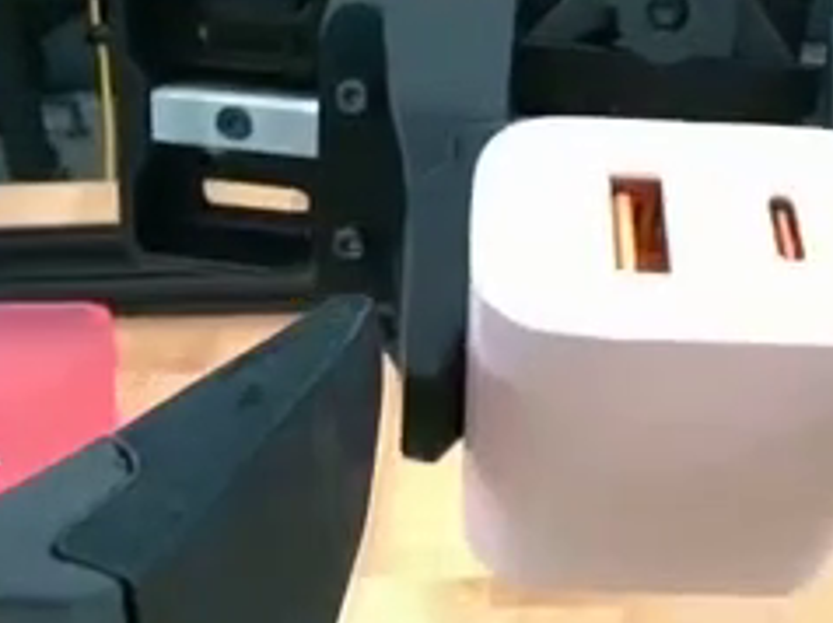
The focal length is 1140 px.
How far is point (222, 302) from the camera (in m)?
0.584
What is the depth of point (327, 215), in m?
0.186
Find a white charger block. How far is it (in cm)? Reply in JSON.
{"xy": [712, 295], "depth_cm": 9.6}
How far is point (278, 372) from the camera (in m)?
0.086
